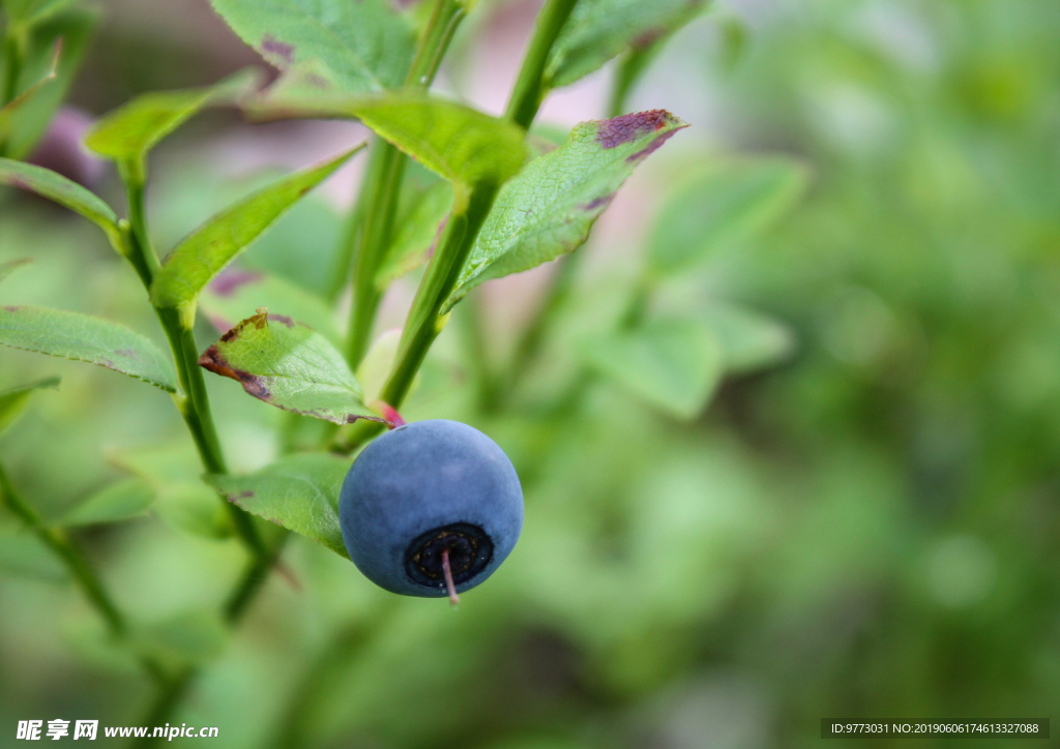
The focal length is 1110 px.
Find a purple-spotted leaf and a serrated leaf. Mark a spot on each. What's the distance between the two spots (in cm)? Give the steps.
Purple-spotted leaf: pixel (561, 196), depth ≈ 5.0 cm
Serrated leaf: pixel (435, 136), depth ≈ 4.5 cm
Difference across the image ≈ 0.6 cm
Depth difference = 5.0 - 4.5 = 0.5 cm
Distance = √(difference across the image² + depth difference²) = √(0.6² + 0.5²) = 0.8 cm
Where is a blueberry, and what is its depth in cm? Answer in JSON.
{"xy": [430, 509], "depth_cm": 5.0}
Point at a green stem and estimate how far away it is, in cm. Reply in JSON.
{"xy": [181, 349], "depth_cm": 5.3}
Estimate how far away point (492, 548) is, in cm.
5.3
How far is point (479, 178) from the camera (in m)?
0.05
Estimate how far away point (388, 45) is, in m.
0.06
